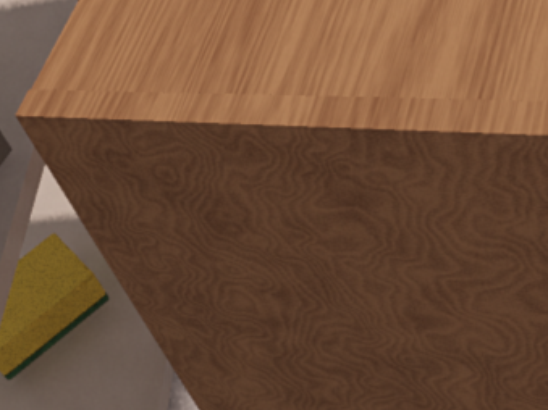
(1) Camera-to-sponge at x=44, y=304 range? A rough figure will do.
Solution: 28 inches.
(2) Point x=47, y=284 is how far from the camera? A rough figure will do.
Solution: 29 inches.
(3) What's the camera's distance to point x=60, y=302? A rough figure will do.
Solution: 28 inches.
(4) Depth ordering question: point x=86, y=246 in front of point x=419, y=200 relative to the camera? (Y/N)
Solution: N.
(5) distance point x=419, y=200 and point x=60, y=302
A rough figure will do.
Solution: 15 inches.
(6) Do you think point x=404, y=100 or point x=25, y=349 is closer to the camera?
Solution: Point x=404, y=100.
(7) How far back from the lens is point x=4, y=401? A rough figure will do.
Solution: 28 inches.
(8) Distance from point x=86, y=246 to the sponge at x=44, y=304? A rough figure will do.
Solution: 3 inches.
